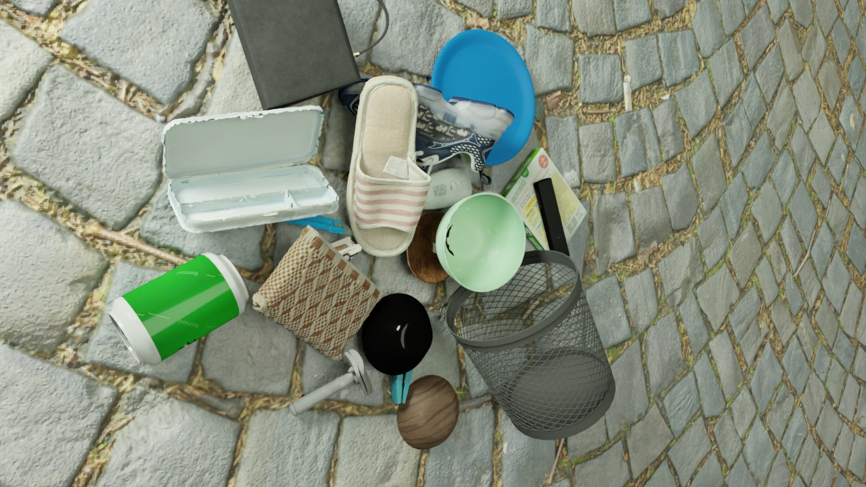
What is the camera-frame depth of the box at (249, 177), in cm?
77.2
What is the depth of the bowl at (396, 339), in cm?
91.8
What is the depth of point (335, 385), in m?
0.85
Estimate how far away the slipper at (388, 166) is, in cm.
87.1
